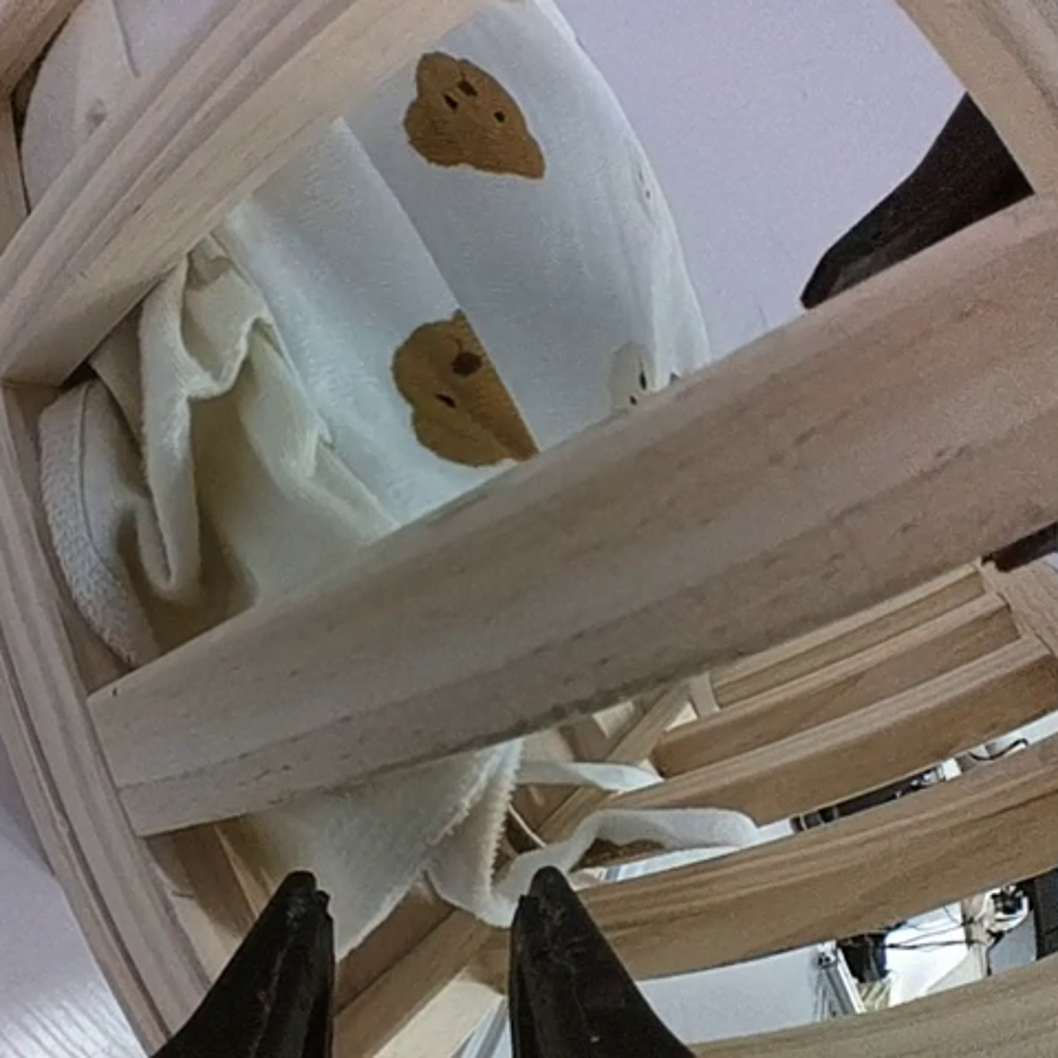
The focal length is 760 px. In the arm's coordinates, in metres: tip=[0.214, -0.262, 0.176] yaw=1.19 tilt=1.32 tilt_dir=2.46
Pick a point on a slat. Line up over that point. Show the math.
Slat: pixel (959, 402)
Where the gripper would land: (367, 915)
Gap right in the picture ≈ -0.026 m, ignoring height (the point only appears right of the landing spot because of the viewpoint)
Gap up in the picture ≈ 0.017 m
Picture right, in the arm's axes = (cos(yaw), sin(yaw)) = (cos(1.19), sin(1.19)) = (0.372, 0.928)
Picture up, in the arm's axes = (-sin(yaw), cos(yaw)) = (-0.928, 0.372)
Move = gap right · picture right + gap up · picture up = -0.026 · (0.372, 0.928) + 0.017 · (-0.928, 0.372) = (-0.025, -0.018) m
New position = tip + move = (0.214, -0.262) + (-0.025, -0.018) = (0.189, -0.280) m
Distance to move = √((-0.025)² + (-0.018)²) = 0.031 m
Lined up before the move (within 0.02 m)? 0.031 ≥ 0.02, so no
